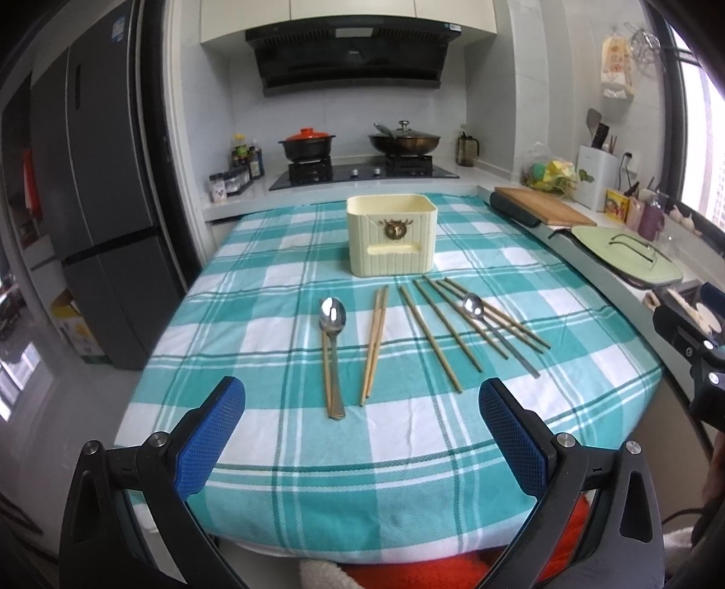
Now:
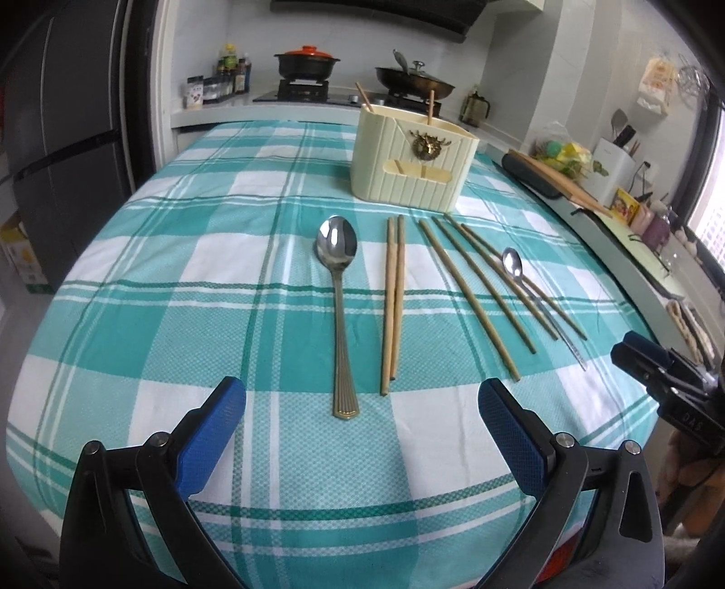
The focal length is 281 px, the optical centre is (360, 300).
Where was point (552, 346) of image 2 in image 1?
[501, 364]
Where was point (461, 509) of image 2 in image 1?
[404, 470]
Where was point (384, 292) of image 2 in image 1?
[368, 345]
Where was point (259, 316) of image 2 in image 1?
[290, 368]
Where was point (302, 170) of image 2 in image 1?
[315, 258]
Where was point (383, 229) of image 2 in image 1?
[372, 299]
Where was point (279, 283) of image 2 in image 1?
[302, 348]
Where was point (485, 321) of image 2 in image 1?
[440, 355]
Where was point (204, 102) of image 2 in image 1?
[228, 195]
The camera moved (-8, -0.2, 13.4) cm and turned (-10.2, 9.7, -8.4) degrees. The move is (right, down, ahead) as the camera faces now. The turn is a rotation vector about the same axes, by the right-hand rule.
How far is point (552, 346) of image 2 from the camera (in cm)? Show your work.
Same point in image 1: (501, 364)
Lens distortion: too large to triangulate
Estimated depth ≈ 23.8 cm
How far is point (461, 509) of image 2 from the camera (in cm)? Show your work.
Same point in image 1: (404, 470)
Lens distortion: too large to triangulate
Estimated depth ≈ 12.5 cm
